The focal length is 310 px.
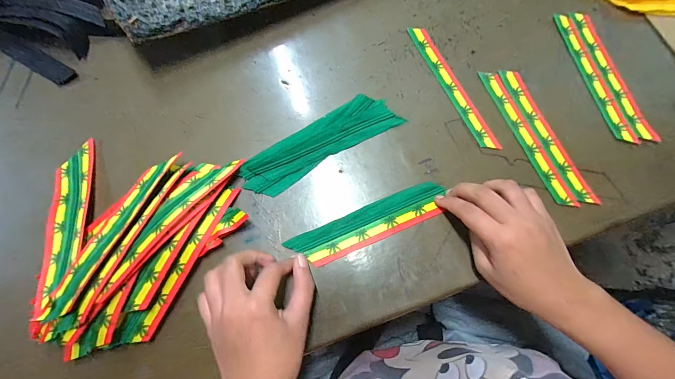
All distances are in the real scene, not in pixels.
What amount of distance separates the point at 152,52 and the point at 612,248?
963mm

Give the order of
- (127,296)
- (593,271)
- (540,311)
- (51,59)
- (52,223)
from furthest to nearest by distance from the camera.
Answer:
(593,271)
(51,59)
(52,223)
(127,296)
(540,311)

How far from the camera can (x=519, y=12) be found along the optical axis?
39.2 cm

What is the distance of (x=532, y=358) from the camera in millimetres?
299

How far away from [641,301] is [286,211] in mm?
846

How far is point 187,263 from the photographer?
0.305 meters

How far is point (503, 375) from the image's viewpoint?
0.868ft

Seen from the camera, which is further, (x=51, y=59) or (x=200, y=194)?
(x=51, y=59)

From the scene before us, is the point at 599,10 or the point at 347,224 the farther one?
the point at 599,10

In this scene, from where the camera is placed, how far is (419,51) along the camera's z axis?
374 mm

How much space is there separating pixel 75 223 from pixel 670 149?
641 mm

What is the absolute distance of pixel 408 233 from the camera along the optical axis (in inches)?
12.60

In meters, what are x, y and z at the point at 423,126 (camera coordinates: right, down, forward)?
(0.097, -0.071, 0.351)

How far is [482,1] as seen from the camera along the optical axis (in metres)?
0.397

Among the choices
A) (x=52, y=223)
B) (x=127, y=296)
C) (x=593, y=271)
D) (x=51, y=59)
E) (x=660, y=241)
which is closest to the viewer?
(x=127, y=296)

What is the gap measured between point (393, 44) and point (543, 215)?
252mm

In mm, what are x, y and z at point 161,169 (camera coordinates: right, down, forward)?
(-188, -22, 332)

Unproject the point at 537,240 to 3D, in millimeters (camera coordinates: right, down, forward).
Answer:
(167, 42, 260)

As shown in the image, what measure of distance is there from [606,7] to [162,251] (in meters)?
0.583

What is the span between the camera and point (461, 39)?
37.9cm

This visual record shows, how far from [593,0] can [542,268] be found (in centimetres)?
36.6

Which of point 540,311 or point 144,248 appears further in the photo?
point 144,248

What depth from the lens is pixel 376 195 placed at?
1.088 feet
